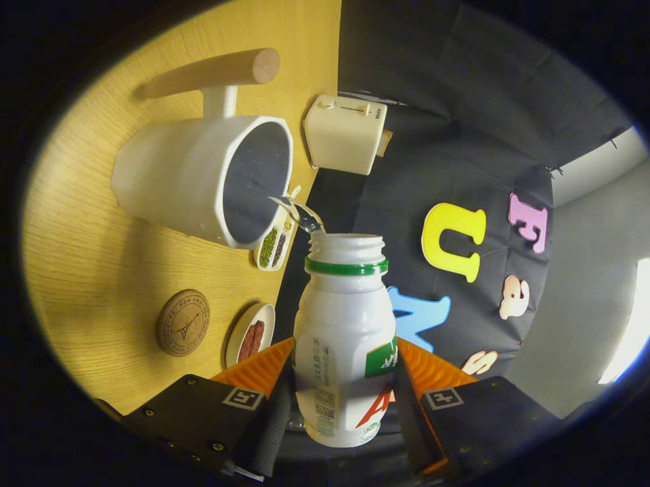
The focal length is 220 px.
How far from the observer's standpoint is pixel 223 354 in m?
0.300

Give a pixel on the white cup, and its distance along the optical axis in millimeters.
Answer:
[200, 177], 73 millimeters

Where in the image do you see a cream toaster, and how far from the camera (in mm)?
(344, 134), 379 mm

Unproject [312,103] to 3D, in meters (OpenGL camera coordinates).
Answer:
(-0.037, 0.352, -0.393)

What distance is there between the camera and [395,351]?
0.100 m

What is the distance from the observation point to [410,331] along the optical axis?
0.716m

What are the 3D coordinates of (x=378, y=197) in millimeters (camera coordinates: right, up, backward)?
(192, 198, -786)

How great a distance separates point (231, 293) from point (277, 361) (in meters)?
0.254

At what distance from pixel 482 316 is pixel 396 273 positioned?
0.482 m

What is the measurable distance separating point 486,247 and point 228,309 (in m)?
0.973

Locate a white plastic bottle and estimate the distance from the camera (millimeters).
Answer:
(346, 325), 91 millimeters

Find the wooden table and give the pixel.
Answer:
(91, 270)

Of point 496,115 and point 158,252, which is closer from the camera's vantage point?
point 158,252

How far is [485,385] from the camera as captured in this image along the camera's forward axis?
55 mm

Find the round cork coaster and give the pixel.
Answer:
(181, 322)

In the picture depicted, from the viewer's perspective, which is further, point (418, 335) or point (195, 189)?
point (418, 335)

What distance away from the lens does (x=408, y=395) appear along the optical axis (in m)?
0.074

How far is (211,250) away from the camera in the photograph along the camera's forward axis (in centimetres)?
25.0

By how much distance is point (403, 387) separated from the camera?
0.276 feet

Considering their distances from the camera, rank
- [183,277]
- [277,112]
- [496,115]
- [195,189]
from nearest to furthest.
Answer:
[195,189], [183,277], [277,112], [496,115]

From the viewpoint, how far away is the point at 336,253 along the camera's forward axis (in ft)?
0.312

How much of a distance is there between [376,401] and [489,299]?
3.148 feet
